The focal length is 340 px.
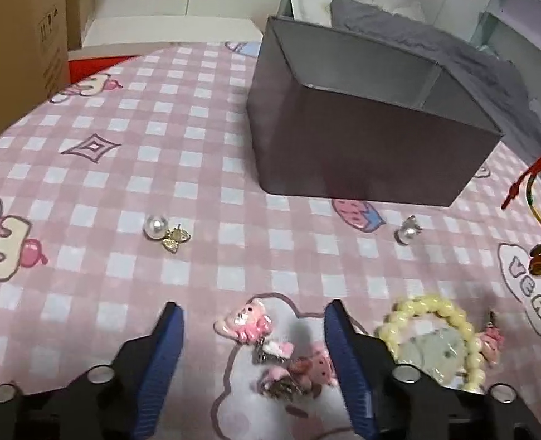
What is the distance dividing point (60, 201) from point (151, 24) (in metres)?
1.163

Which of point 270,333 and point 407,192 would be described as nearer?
point 270,333

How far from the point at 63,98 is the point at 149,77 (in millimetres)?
67

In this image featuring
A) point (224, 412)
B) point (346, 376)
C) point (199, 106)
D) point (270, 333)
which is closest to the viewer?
point (346, 376)

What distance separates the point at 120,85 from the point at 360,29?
1062mm

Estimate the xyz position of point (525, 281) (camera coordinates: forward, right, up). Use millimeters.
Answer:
(195, 184, -44)

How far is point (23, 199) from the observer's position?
141 mm

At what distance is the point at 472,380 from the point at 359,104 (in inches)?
5.63

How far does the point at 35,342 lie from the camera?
104mm

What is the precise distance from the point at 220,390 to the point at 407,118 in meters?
0.146

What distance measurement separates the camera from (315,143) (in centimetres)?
16.2

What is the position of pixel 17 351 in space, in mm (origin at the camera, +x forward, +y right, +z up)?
(99, -97, -51)

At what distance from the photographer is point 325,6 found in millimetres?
1110

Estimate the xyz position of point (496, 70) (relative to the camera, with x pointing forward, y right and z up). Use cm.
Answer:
(119.3, 101.6, 66.2)

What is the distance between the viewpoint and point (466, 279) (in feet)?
0.595

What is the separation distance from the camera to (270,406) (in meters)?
0.116

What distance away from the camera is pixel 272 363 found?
127 millimetres

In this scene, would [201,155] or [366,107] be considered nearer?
[366,107]

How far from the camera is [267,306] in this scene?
143 millimetres

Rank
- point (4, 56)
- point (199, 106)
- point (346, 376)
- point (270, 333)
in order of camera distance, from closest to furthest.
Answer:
point (346, 376)
point (270, 333)
point (199, 106)
point (4, 56)

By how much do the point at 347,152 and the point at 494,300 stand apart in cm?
13.1

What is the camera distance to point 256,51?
0.974ft

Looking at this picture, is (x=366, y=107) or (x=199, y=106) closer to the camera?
(x=366, y=107)
